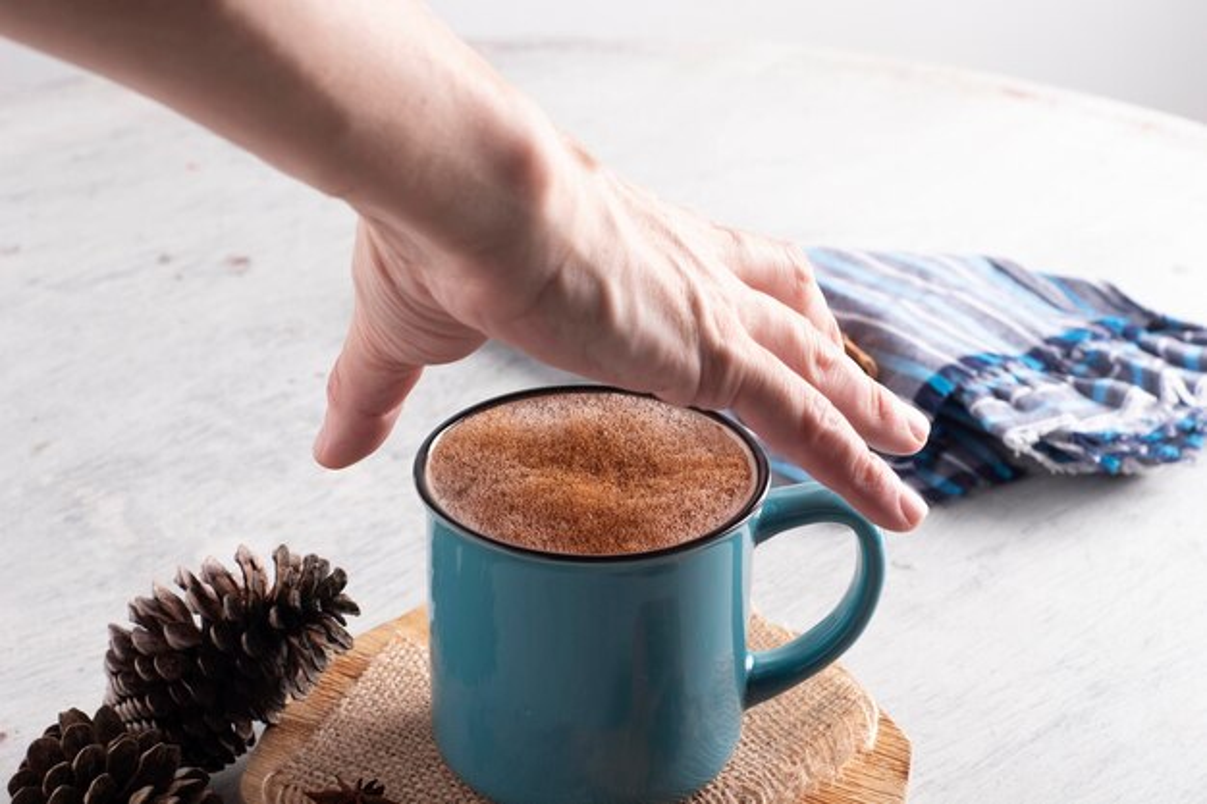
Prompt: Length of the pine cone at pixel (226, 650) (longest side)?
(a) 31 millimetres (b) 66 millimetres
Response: (b)

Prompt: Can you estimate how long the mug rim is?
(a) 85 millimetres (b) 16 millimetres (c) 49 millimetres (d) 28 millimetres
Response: (a)

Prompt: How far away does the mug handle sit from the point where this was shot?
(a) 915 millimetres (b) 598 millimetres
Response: (b)

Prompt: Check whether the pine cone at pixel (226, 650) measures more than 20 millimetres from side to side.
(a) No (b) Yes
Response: (b)

